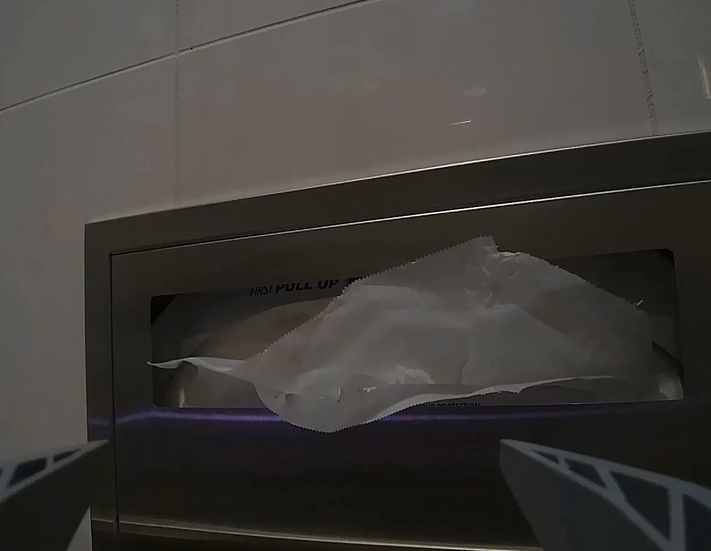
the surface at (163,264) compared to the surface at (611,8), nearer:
The surface at (611,8)
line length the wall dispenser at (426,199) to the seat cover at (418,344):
85 millimetres
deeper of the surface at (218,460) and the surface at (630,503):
The surface at (218,460)
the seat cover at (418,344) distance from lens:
314 millimetres
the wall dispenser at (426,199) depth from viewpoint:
335 millimetres
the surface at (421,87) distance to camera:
348 millimetres
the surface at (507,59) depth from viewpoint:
334 millimetres
